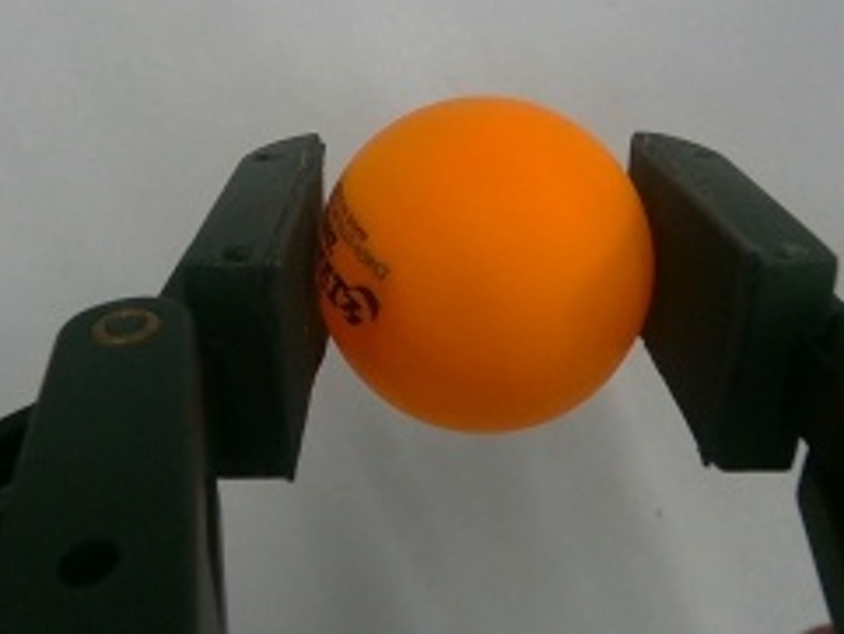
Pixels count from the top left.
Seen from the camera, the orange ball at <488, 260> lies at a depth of 8.6 cm.
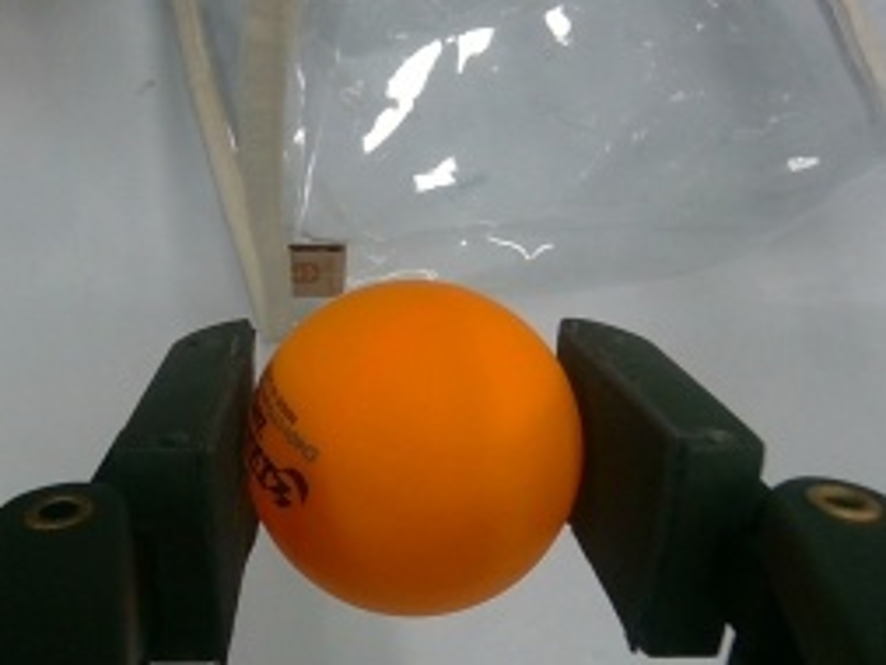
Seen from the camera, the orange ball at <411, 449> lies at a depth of 8.6 cm.
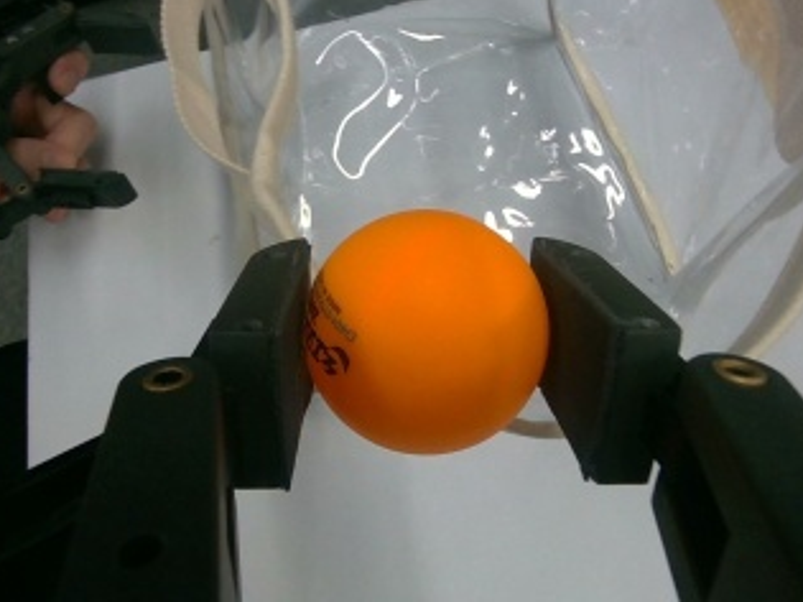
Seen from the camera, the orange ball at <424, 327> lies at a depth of 8.6 cm.
